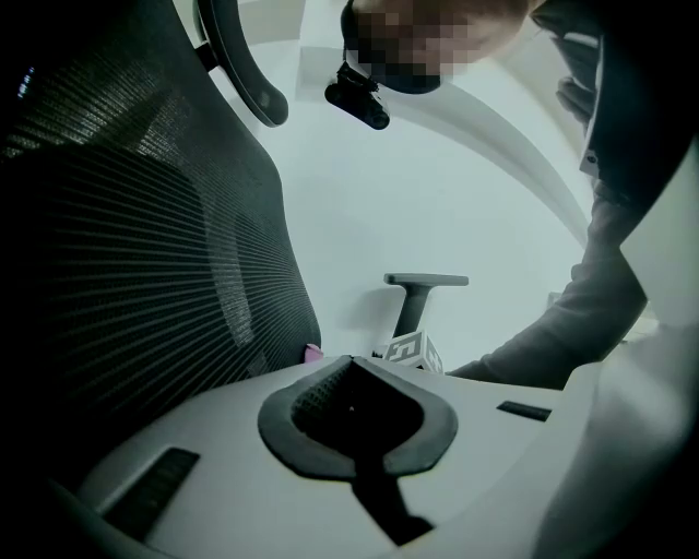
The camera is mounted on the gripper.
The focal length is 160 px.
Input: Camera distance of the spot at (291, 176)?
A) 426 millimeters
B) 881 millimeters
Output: A) 426 millimeters
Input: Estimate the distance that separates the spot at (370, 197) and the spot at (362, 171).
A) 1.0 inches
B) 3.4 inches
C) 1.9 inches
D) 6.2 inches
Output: B) 3.4 inches
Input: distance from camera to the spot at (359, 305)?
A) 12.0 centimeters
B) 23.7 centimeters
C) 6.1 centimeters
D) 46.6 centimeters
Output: D) 46.6 centimeters
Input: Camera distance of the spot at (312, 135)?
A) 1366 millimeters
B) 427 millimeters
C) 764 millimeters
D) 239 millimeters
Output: B) 427 millimeters
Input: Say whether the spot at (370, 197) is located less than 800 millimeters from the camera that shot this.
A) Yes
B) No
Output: A) Yes
